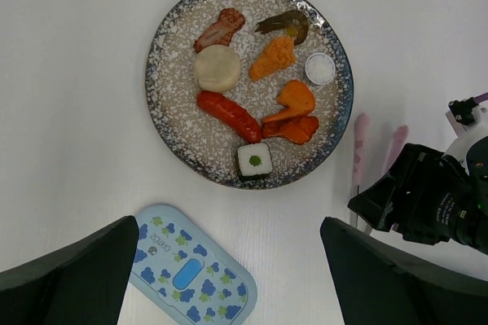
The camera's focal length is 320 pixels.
1. How far should I advance the hand so its fingertips are level with the food at (235,116)? Round it. Tell me briefly.
Looks like 23cm.
